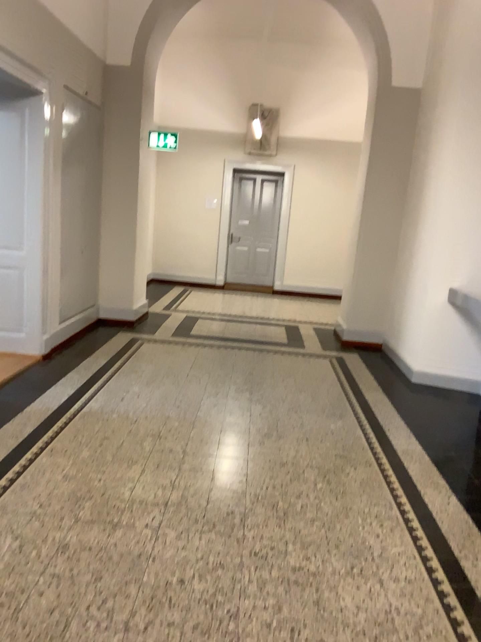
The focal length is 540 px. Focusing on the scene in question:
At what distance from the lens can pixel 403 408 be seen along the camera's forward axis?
4.48 m

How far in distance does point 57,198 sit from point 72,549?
3.41 metres

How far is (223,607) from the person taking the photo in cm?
207

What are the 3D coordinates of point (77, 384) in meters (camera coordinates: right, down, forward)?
(-1.34, 0.53, 4.37)

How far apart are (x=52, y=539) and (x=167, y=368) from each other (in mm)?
2646

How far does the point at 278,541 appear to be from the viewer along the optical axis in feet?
8.27

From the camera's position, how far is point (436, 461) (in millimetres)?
3490

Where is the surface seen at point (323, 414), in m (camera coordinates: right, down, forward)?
(0.64, 0.74, 4.21)

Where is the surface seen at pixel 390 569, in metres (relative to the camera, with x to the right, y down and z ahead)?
(0.67, 1.11, 2.39)

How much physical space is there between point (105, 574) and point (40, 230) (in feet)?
10.9

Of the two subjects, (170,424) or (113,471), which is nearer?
(113,471)

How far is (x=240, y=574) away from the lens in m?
2.27

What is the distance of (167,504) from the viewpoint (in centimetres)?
274

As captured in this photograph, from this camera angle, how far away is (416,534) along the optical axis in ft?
8.74

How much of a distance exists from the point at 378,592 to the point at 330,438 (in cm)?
155

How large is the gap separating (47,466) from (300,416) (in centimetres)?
189

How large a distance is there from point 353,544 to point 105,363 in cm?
305

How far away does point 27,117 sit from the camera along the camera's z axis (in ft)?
15.1

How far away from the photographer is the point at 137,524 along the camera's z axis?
255 centimetres
